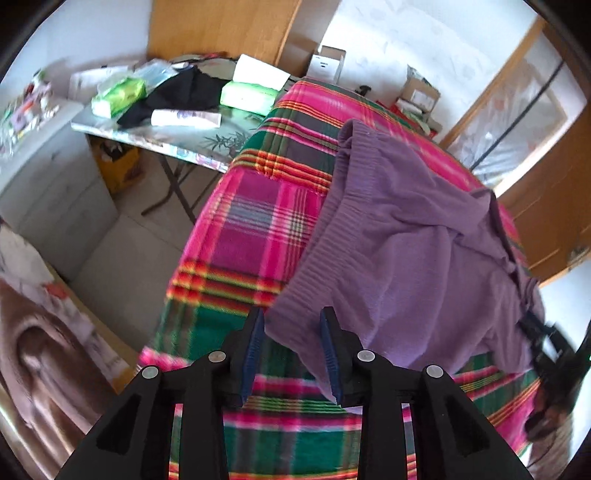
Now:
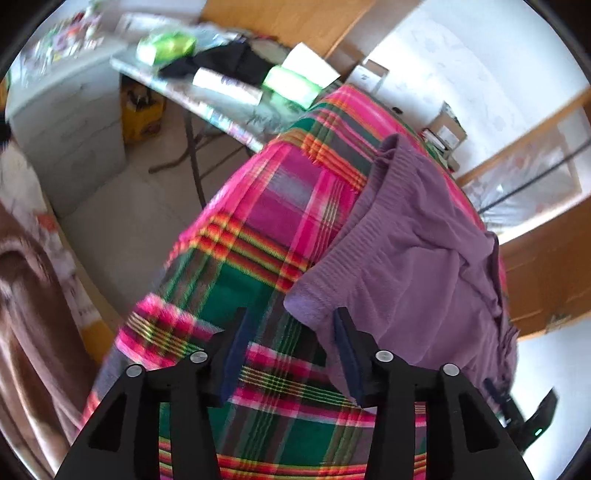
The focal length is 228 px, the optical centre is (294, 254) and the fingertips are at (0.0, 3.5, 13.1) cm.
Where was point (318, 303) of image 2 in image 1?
[293, 326]
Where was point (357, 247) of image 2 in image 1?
[327, 256]
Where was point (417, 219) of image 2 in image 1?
[393, 203]
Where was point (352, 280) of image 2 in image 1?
[327, 293]
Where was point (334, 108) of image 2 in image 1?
[285, 111]
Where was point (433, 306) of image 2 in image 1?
[426, 294]
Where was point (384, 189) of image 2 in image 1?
[350, 183]
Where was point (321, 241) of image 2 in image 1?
[290, 258]
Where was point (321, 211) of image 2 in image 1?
[287, 227]
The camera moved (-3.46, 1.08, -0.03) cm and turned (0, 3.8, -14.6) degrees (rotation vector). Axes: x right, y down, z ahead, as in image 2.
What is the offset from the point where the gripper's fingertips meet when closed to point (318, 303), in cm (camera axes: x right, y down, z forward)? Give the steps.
Match in image 1: (293, 326)
Lens distortion: small
Corrected for the turn = (293, 326) rotated by (0, -3.8, 14.6) degrees = (260, 322)
Disparity in x = 260 - 318 = -58 px
Pixels from centre = 260 - 294 = -34 px
Depth = (focal length * move right - pixels from centre * move ahead) / disparity = (228 * (-3.46) - (-34) * (-0.03)) / (-58) = (-788.88 - 1.02) / (-58) = -789.9 / (-58) = 13.6 cm
Right of the camera = (x - centre x) * depth / focal length = (318 - 294) * 13.6 / 228 = 1.4 cm
Down from the camera = (y - centre y) * depth / focal length = (303 - 254) * 13.6 / 228 = 2.9 cm
Offset = (right, down, depth) - fingertips = (1.4, 2.9, 13.6) - (0.0, 3.5, 13.1) = (1.4, -0.6, 0.5) cm
Between the fingers? maybe
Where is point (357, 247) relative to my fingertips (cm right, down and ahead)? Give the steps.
Match in image 1: (327, 256)
Lens distortion: small
Corrected for the turn = (327, 256) rotated by (0, -3.8, 14.6) degrees = (310, 262)
Disparity in x = 310 - 357 = -47 px
Pixels from centre = 310 - 294 = 16 px
Depth = (focal length * move right - pixels from centre * move ahead) / disparity = (228 * (-3.46) - 16 * (-0.03)) / (-47) = (-788.88 - (-0.48)) / (-47) = -788.4 / (-47) = 16.8 cm
Right of the camera = (x - centre x) * depth / focal length = (357 - 294) * 16.8 / 228 = 4.6 cm
Down from the camera = (y - centre y) * depth / focal length = (247 - 254) * 16.8 / 228 = -0.5 cm
Offset = (right, down, depth) - fingertips = (4.6, -0.5, 16.8) - (0.0, 3.5, 13.1) = (4.6, -4.0, 3.7) cm
Between the fingers? no
